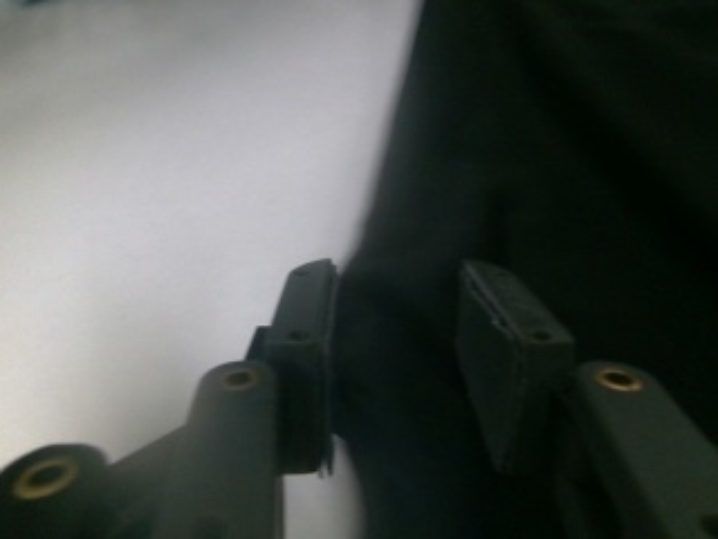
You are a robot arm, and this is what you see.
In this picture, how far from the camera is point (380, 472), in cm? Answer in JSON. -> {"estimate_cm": 10.1}
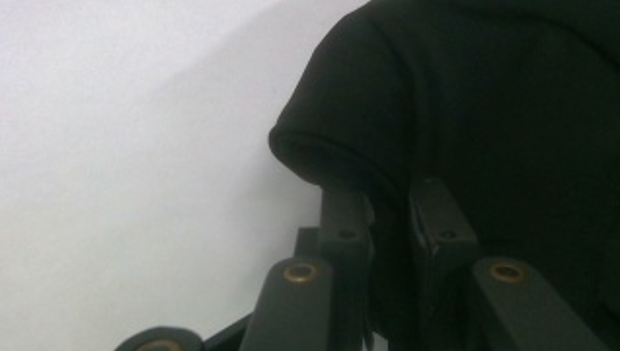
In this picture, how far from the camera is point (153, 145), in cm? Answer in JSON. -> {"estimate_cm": 12.9}
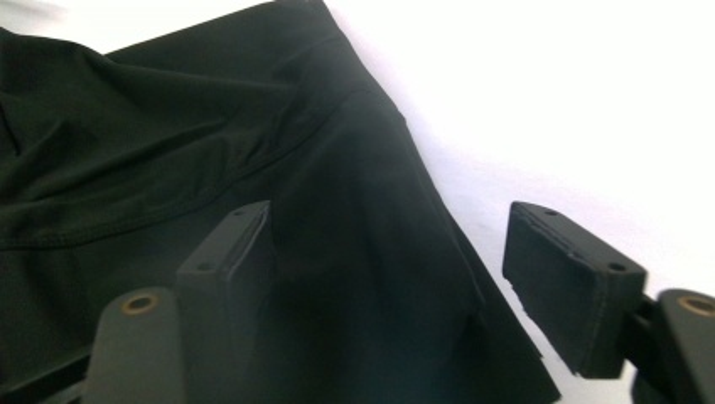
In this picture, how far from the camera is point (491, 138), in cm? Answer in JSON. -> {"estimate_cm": 18.3}
